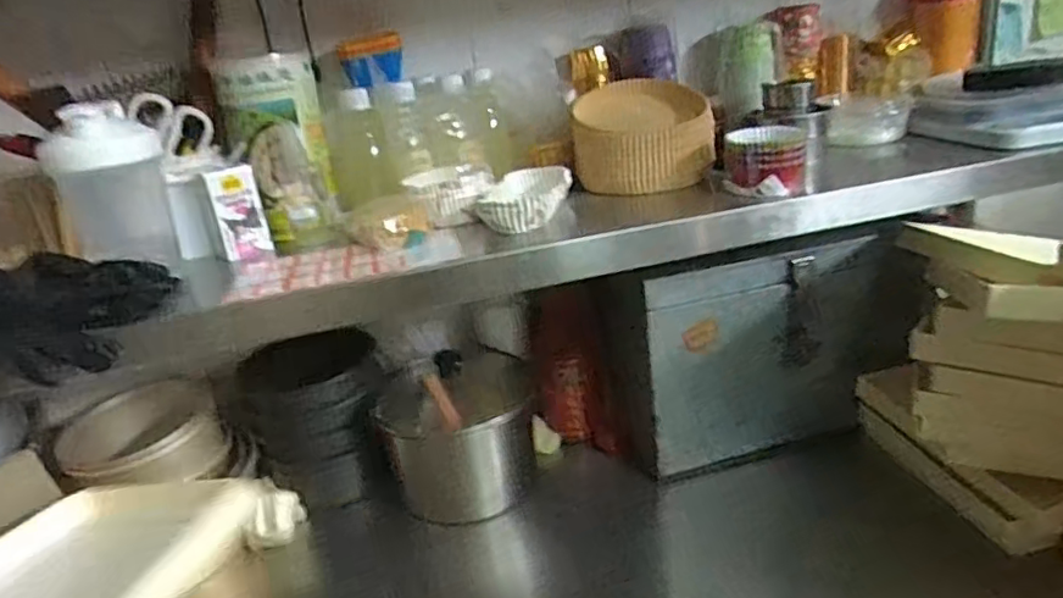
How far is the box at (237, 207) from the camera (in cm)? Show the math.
Opposite edges: (226, 167), (250, 260)
Real size ≈ 9.7 cm
Size in the image = √((250 - 226)² + (260 - 167)²) = 96 px
Focal length ≈ 690 px
Distance from the camera = focal length · real size / size in the image = 690 · 9.7 / 96 = 69.7 cm
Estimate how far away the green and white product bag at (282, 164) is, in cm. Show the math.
Opposite edges: (260, 55), (294, 251)
Real size ≈ 20.6 cm
Size in the image = √((294 - 260)² + (251 - 55)²) = 199 px
Distance from the camera = focal length · real size / size in the image = 690 · 20.6 / 199 = 71.4 cm
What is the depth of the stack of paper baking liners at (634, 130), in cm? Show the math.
Opposite edges: (572, 137), (715, 137)
Real size ≈ 15.8 cm
Size in the image = 715 - 572 = 143 px
Distance from the camera = focal length · real size / size in the image = 690 · 15.8 / 143 = 76.2 cm
